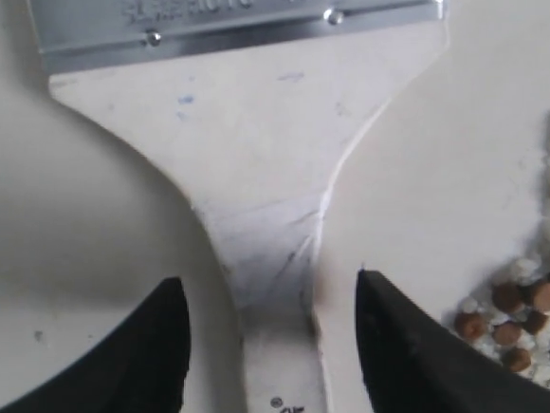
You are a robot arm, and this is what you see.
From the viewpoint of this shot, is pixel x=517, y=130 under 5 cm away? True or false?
false
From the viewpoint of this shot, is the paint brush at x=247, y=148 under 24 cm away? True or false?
true
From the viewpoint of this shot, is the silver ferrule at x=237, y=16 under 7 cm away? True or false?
false
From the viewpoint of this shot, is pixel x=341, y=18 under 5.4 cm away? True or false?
false
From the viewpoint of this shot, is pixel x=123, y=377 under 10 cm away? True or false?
true
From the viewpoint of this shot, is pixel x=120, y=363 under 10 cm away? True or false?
true
